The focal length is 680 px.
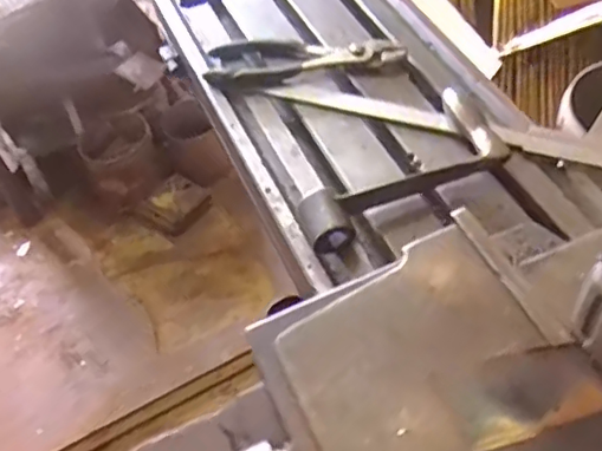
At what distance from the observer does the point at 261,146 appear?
0.62 metres

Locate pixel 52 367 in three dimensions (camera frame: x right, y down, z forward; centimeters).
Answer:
(-52.4, 30.1, 145.0)

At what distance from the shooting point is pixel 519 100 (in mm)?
1571

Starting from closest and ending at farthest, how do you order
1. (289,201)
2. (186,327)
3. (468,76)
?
(289,201), (468,76), (186,327)

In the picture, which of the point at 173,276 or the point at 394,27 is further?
the point at 173,276

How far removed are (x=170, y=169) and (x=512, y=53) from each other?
2.776 ft

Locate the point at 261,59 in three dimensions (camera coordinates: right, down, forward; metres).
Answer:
(-0.040, -0.169, 0.689)

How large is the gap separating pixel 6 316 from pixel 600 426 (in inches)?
56.82

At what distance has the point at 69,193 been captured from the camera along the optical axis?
1.62 m

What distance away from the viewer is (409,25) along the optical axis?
69.2 centimetres

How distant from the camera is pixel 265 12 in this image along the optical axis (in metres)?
0.79

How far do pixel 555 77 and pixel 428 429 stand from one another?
1413mm

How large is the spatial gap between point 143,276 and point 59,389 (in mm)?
300

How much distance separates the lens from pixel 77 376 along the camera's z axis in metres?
1.45

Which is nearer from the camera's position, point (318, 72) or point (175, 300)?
point (318, 72)

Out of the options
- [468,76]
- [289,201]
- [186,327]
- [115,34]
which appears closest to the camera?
[289,201]

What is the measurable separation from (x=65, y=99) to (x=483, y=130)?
1242mm

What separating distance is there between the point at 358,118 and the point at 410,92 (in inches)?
2.70

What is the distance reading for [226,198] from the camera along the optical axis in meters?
1.64

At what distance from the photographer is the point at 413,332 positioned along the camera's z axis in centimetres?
32.7

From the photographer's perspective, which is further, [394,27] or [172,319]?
[172,319]

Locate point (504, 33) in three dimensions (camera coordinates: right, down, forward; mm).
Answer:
(487, -460, 1602)

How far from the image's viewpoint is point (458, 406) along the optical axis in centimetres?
24.9
